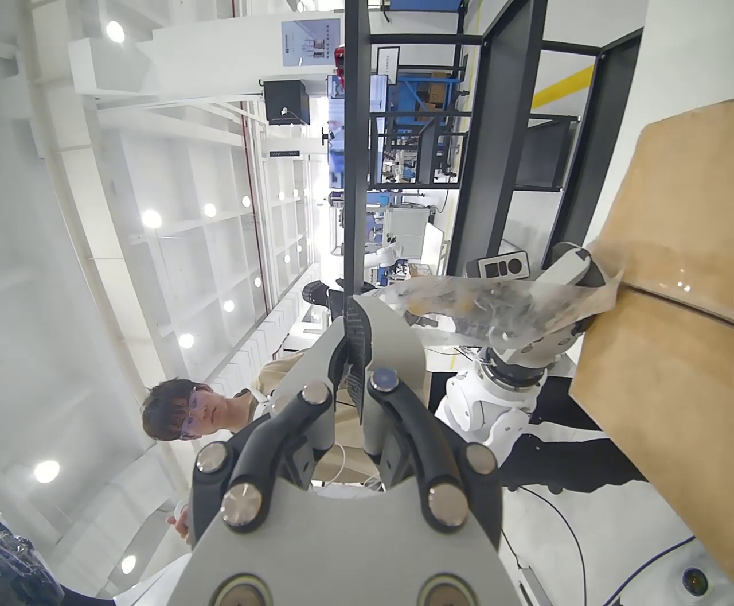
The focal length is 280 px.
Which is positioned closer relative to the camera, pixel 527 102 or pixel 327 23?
pixel 527 102

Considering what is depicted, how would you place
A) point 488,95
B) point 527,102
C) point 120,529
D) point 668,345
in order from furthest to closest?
point 120,529
point 488,95
point 527,102
point 668,345

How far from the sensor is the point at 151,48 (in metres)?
2.455

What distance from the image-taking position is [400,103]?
8.390ft

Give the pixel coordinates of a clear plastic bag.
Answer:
[493, 310]

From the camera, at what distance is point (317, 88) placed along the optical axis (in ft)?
9.152

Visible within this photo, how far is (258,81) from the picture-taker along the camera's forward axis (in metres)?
2.641

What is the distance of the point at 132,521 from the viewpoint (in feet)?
7.793

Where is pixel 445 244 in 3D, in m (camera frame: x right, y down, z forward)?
(0.462, -0.296, 1.589)

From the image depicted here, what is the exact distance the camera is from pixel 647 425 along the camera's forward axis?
177 millimetres

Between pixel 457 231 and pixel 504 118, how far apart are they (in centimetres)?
36.7

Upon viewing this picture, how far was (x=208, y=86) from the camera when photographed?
2.619 m

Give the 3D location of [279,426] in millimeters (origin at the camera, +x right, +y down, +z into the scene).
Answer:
(-23, 35, 74)

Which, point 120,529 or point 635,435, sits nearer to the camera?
point 635,435

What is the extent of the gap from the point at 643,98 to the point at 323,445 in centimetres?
58.0

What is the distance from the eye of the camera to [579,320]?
239 mm

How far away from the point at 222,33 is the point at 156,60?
73.2 cm

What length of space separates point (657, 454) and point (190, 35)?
3928mm
